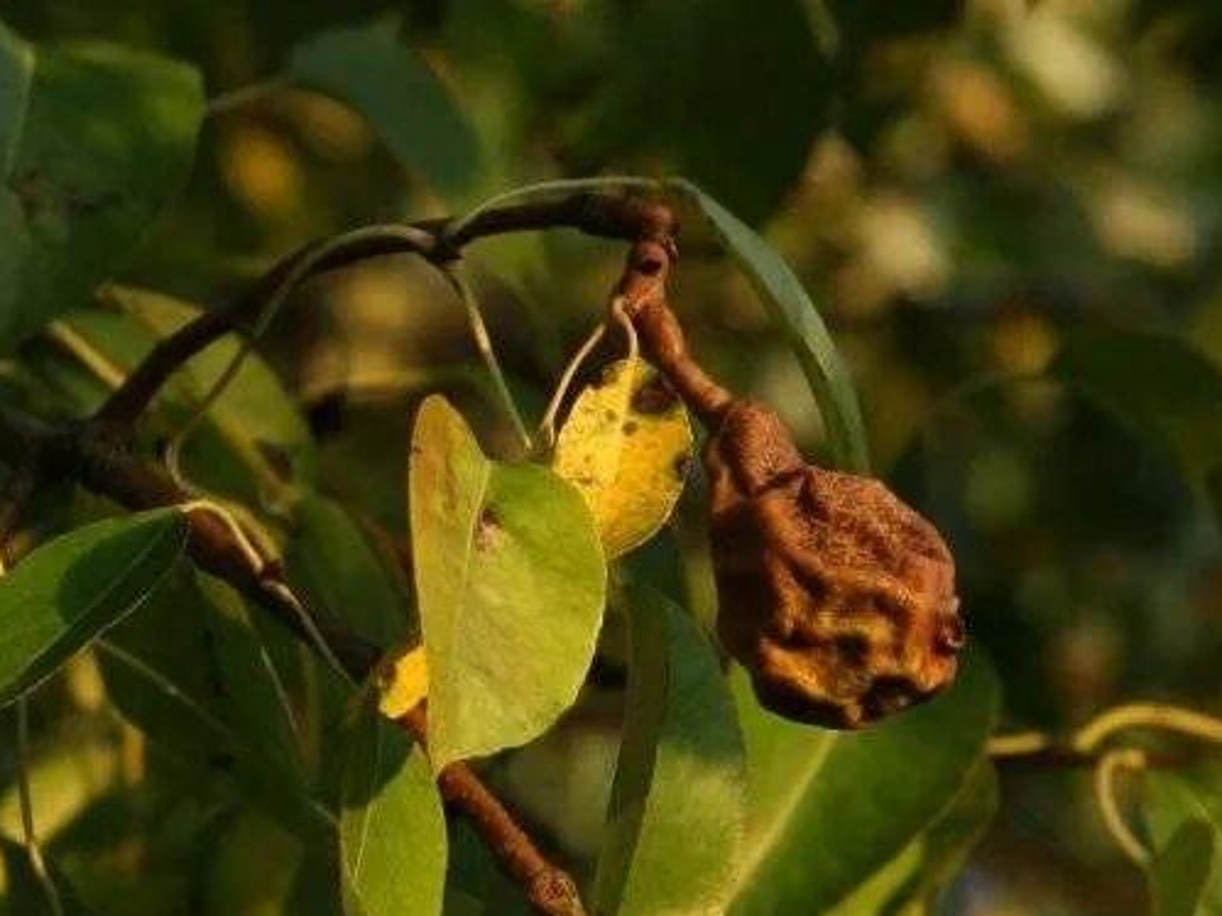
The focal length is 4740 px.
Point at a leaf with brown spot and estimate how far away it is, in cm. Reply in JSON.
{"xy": [625, 454], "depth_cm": 47.1}
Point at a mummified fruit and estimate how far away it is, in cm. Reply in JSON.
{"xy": [824, 581], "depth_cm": 46.4}
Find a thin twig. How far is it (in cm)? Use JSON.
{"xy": [375, 246], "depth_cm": 50.6}
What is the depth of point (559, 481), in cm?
46.2
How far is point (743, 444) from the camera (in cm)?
47.2
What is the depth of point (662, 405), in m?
0.473
